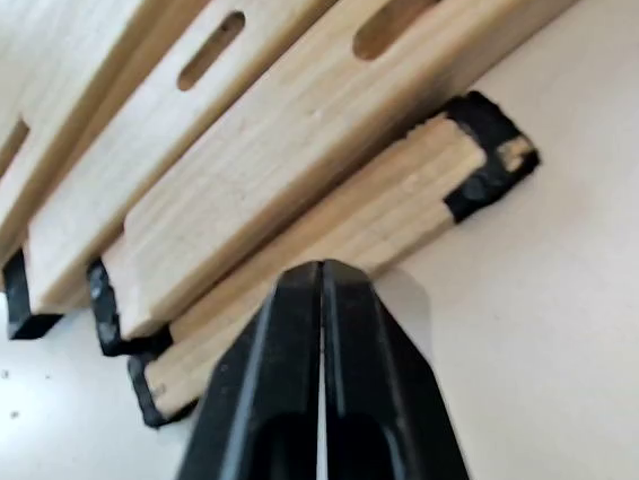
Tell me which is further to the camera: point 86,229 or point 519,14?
point 86,229

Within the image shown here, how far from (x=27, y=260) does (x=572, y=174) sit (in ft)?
0.621

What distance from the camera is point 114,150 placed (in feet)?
0.386

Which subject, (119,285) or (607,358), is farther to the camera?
(119,285)

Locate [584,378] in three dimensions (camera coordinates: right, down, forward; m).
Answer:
(0.062, 0.033, 0.080)

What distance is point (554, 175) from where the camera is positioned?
0.090 metres

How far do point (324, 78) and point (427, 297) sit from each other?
0.064 metres

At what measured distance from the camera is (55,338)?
153 millimetres

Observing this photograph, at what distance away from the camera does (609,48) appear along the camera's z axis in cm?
9.1

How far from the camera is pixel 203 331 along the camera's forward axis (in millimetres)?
110

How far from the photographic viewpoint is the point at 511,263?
90 millimetres

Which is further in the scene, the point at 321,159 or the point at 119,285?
the point at 119,285

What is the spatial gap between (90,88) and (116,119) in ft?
0.047

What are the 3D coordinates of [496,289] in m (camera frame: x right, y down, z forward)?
(0.046, 0.013, 0.090)

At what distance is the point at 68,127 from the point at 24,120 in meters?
0.028

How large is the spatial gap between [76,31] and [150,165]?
0.201ft

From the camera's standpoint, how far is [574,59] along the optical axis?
0.093 m

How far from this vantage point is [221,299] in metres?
0.108

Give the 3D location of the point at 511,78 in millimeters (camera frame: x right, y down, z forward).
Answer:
(53, -44, 99)

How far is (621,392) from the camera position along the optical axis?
7.7cm
